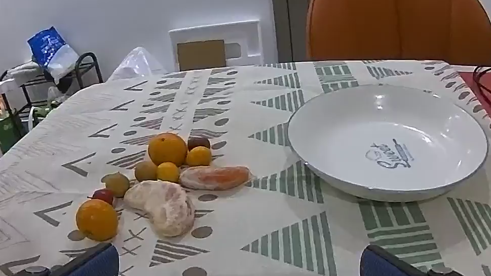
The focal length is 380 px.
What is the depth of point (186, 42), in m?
1.846
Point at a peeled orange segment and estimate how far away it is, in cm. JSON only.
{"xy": [215, 178], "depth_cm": 36.8}
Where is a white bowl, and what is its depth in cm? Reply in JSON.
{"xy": [386, 142], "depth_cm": 39.7}
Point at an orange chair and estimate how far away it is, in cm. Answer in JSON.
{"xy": [399, 12], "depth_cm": 81.7}
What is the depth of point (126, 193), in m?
0.378
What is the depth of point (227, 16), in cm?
179.6
